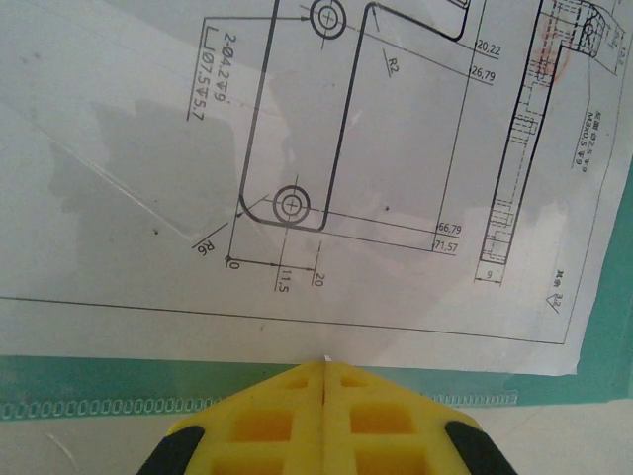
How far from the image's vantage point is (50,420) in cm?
7.3

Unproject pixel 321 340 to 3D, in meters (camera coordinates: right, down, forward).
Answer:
(0.001, 0.024, 0.091)

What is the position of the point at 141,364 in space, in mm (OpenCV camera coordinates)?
(-34, 25, 76)

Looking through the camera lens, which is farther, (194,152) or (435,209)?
(435,209)

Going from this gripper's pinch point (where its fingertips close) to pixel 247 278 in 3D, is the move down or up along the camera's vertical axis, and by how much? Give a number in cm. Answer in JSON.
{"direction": "up", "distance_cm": 2.6}

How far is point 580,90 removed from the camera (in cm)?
11.1

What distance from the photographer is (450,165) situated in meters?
0.097

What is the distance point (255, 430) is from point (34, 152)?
0.207 ft

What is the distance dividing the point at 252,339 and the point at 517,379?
0.272 ft

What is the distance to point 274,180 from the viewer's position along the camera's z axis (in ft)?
0.271

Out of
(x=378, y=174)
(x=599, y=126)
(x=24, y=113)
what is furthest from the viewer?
(x=599, y=126)

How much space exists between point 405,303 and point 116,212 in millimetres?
68

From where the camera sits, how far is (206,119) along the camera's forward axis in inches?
2.99

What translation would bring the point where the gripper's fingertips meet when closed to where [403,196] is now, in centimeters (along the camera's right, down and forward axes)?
(1.9, -4.5, 0.0)

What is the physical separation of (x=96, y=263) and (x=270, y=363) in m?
0.042

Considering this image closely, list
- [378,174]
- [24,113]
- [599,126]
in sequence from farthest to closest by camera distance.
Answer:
[599,126], [378,174], [24,113]

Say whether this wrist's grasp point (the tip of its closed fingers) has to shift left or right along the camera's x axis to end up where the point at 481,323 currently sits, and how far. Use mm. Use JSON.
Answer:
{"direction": "right", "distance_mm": 44}

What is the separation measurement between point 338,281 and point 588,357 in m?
0.097

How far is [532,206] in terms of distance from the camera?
0.360 ft

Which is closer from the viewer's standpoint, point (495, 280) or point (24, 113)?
point (24, 113)

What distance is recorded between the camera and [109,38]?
0.069 m

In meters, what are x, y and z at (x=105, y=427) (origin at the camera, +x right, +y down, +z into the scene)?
(-0.042, 0.038, 0.076)

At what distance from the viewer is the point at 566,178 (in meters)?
0.114

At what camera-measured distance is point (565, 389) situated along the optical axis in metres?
0.124

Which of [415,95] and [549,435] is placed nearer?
[415,95]

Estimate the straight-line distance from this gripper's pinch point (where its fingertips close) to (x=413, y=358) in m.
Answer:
0.026

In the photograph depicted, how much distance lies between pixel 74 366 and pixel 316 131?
6.6 cm
